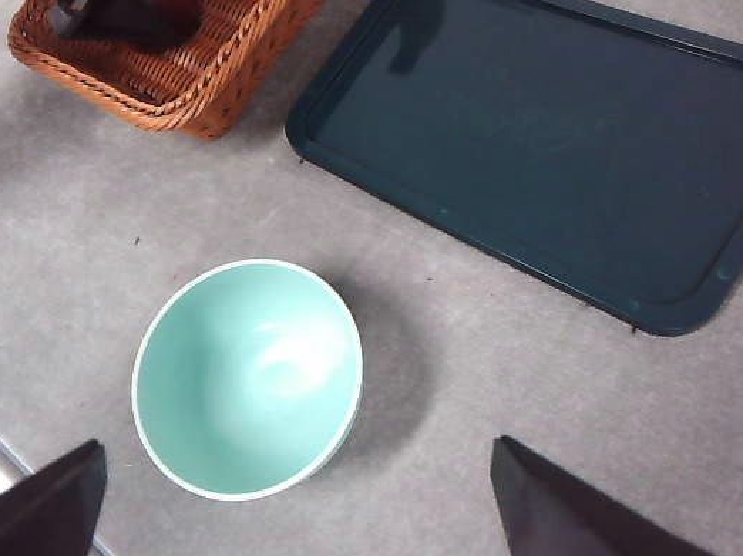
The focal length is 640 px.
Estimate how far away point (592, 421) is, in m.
0.306
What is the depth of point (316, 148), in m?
0.406
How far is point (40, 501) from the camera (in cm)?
9.7
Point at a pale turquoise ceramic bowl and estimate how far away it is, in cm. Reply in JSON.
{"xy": [246, 377], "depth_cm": 36.6}
